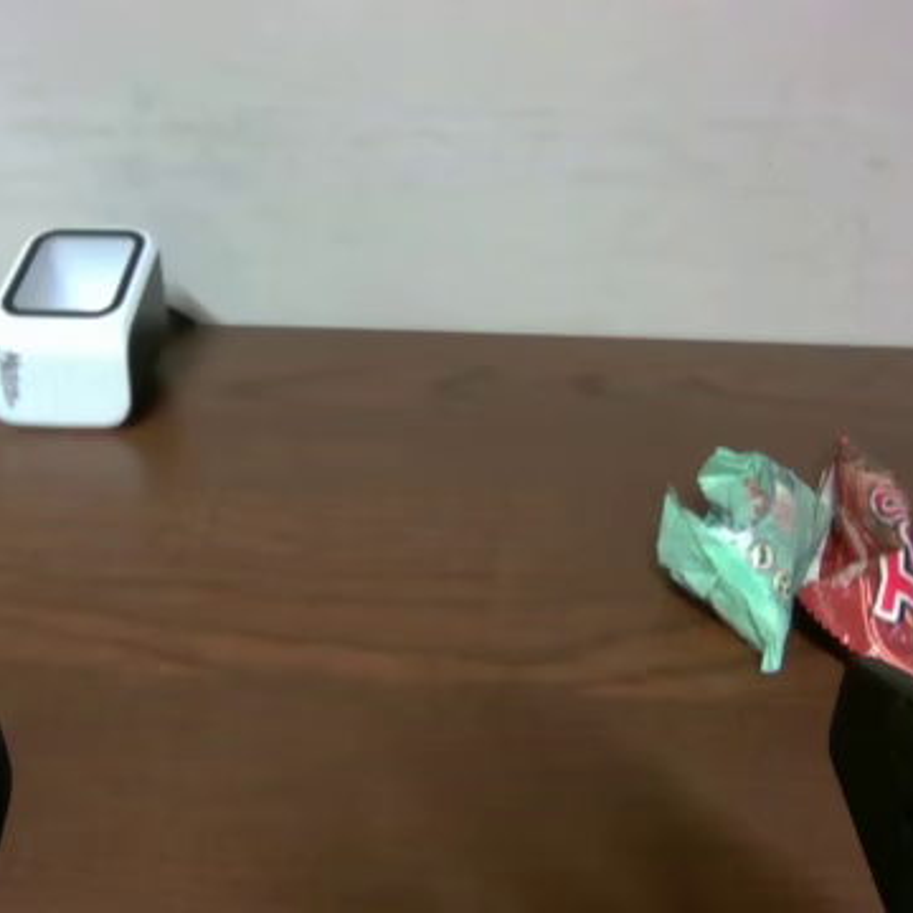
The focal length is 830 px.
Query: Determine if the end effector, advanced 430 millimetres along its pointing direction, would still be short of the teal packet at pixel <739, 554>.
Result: No.
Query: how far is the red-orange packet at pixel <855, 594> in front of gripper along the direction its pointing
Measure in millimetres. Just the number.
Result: 191
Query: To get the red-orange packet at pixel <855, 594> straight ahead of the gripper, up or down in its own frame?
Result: down
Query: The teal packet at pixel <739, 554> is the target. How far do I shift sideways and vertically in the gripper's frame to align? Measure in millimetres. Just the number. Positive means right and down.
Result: [135, 101]
